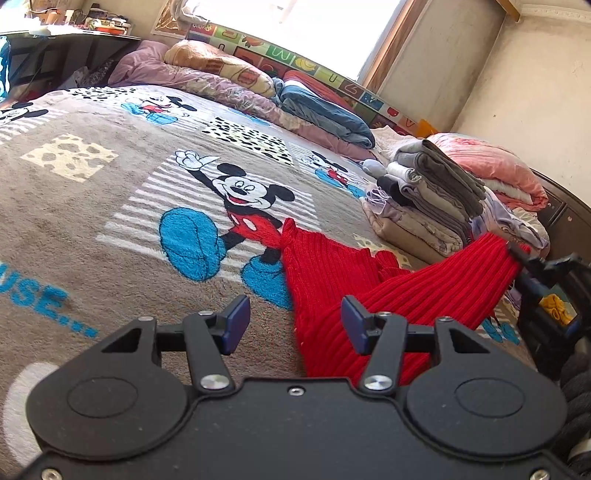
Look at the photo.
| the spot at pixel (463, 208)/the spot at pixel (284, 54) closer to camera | The spot at pixel (463, 208) |
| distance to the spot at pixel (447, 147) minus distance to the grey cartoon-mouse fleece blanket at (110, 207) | 81.9 cm |
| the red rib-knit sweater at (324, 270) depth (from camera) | 35.2 cm |
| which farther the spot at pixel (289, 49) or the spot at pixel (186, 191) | The spot at pixel (289, 49) |
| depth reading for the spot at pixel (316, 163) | 88.2 cm |
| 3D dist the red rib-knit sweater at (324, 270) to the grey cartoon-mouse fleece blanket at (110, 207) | 28.0 cm |
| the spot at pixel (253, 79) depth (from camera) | 119.3 cm |
